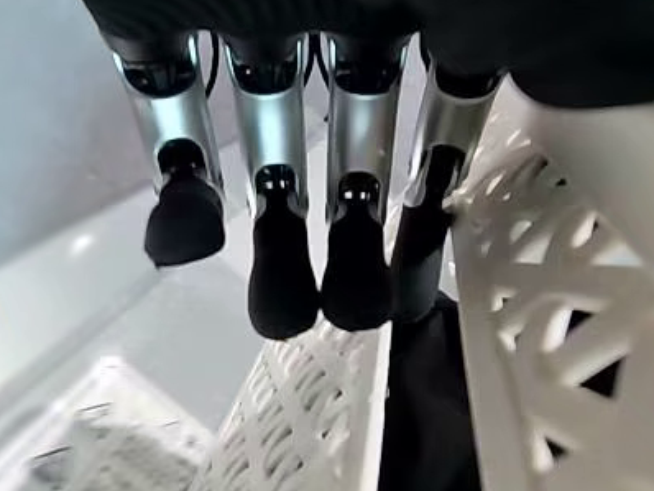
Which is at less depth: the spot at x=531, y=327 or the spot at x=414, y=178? The spot at x=531, y=327.
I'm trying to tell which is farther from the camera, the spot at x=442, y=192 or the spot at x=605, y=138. The spot at x=442, y=192.
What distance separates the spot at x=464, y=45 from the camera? About 2.6 in.
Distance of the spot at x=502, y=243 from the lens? About 4.4 in.
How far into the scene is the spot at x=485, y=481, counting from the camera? About 2.7 in.
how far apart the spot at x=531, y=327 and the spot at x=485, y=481 About 1.1 in.
